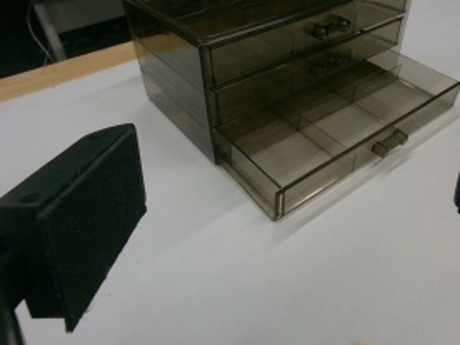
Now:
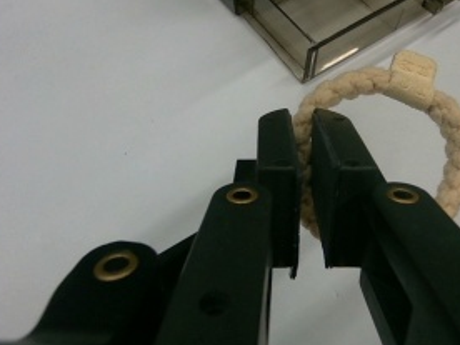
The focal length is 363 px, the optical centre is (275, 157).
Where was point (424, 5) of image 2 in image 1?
[373, 151]
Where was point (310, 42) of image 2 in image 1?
[277, 187]
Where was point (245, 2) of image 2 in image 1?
[224, 154]
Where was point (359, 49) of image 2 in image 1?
[322, 189]
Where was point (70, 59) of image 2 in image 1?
hidden
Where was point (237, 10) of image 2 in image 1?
[217, 161]
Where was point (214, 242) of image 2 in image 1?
on the gripper
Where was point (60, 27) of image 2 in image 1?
hidden
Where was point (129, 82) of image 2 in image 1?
hidden
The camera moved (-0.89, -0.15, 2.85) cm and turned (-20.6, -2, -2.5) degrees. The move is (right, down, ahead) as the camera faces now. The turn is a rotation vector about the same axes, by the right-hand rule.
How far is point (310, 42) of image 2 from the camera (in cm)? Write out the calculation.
Same point in image 1: (277, 187)
Lens distortion: small
Corrected for the turn = (277, 187) rotated by (20.6, 2, 2.5) degrees = (292, 54)
Disparity in x = 292 - 310 = -18 px
Pixels from centre = 292 - 275 = 17 px
Depth = (focal length * move right - pixels from centre * move ahead) / disparity = (363 * (-0.89) - 17 * 2.85) / (-18) = (-323.07 - 48.45) / (-18) = -371.52 / (-18) = 20.6 cm
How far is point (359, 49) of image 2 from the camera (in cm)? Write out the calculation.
Same point in image 1: (322, 189)
Lens distortion: small
Corrected for the turn = (322, 189) rotated by (20.6, 2, 2.5) degrees = (338, 58)
Disparity in x = 338 - 359 = -21 px
Pixels from centre = 338 - 275 = 63 px
Depth = (focal length * move right - pixels from centre * move ahead) / disparity = (363 * (-0.89) - 63 * 2.85) / (-21) = (-323.07 - 179.55) / (-21) = -502.62 / (-21) = 23.9 cm
